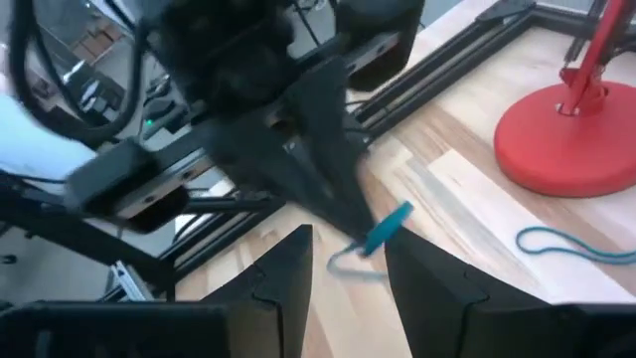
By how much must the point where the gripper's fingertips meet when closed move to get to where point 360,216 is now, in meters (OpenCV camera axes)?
(0.007, -0.003, 0.031)

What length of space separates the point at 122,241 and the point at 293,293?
1.723 feet

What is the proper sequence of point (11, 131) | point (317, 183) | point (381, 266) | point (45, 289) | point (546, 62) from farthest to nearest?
point (11, 131)
point (45, 289)
point (546, 62)
point (381, 266)
point (317, 183)

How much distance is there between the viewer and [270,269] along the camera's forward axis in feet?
0.234

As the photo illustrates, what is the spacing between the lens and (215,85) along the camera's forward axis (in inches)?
5.72

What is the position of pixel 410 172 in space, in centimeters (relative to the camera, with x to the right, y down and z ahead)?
(12.7, -1.2, 44.9)

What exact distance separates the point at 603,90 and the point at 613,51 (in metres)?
0.047

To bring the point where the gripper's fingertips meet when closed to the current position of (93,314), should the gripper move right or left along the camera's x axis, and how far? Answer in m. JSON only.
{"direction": "left", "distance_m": 0.036}

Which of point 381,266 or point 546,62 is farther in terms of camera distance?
point 546,62

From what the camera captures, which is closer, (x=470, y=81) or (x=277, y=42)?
(x=277, y=42)

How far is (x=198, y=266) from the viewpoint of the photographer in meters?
0.562

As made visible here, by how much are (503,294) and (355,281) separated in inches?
13.72

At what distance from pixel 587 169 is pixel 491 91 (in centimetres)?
19.1

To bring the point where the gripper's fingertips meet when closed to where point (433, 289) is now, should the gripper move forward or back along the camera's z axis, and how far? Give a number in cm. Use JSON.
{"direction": "back", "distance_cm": 3.8}

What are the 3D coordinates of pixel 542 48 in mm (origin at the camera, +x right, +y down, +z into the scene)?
(319, -191, 458)

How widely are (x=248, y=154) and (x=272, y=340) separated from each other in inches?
3.82

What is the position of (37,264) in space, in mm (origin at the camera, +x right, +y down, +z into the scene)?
(-2709, 794, 3058)

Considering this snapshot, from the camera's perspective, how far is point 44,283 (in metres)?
2.734

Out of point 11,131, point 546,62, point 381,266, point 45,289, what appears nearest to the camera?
point 381,266

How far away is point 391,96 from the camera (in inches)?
21.40

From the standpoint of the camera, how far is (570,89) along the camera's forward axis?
30.6 cm

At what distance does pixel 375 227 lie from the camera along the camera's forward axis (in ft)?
0.461

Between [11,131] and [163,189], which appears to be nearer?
[163,189]

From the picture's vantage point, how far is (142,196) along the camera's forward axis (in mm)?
148

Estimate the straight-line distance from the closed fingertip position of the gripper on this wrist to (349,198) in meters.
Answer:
0.034

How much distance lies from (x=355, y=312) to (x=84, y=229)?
38.6 centimetres

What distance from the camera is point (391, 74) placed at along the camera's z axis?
7.83 inches
